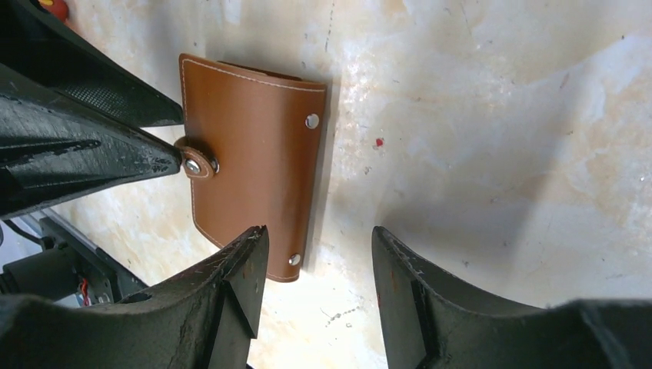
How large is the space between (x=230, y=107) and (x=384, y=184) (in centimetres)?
7.8

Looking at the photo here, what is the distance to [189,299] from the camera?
0.069m

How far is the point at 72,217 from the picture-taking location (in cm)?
40.4

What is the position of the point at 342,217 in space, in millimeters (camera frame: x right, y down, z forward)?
(8, 15, 162)

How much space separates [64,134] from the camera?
0.449ft

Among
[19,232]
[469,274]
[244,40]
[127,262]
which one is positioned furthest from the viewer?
[19,232]

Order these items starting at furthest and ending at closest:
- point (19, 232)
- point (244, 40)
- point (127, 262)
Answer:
point (19, 232), point (127, 262), point (244, 40)

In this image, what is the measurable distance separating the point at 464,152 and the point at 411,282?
0.059 metres

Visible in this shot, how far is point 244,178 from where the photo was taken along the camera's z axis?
16.4 centimetres

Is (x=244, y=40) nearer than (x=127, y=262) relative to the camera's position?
Yes

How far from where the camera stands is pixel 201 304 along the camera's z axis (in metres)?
0.070

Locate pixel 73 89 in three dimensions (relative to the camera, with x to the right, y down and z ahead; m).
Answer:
(-0.131, -0.050, 0.170)

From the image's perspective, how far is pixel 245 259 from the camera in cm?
10.6

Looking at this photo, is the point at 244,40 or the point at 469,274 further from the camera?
the point at 244,40

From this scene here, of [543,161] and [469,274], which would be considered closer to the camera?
[543,161]

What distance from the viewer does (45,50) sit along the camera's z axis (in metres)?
0.156

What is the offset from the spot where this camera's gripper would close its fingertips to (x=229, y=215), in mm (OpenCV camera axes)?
(-49, -5, 32)

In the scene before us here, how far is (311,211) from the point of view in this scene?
0.172 metres

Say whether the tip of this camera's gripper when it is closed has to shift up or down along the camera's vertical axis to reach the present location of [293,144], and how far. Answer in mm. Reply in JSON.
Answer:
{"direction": "up", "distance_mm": 39}

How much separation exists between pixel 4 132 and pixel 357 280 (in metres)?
0.164

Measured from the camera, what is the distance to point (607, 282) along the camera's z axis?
106 mm

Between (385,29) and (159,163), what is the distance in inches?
4.68

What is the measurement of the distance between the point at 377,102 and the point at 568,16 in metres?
0.065

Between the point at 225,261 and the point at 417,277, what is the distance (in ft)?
0.181

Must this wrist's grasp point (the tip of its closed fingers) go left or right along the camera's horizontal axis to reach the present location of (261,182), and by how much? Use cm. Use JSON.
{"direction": "left", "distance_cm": 2.7}

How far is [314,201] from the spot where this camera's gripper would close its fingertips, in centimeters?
2.4

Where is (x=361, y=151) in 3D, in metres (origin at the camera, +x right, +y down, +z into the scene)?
(0.015, -0.015, 0.145)
